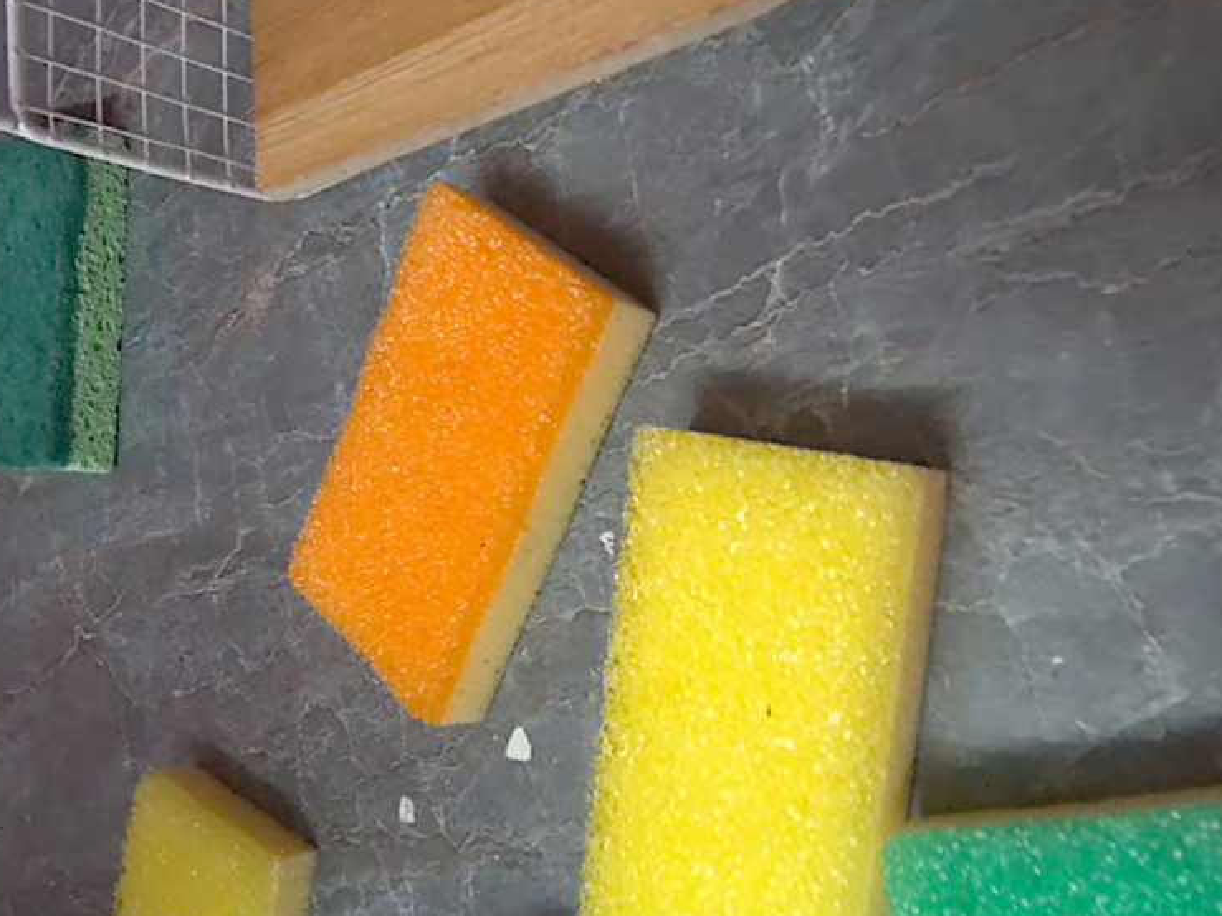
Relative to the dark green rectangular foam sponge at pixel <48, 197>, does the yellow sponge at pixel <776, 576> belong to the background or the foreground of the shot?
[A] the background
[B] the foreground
[B]
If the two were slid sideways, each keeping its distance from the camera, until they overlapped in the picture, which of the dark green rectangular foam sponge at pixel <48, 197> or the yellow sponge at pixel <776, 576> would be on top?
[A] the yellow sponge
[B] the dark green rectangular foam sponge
[A]
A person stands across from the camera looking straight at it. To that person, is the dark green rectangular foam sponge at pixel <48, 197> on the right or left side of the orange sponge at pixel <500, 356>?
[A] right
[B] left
[A]
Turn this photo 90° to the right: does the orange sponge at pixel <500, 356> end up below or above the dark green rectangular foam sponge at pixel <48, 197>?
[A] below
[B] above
[A]
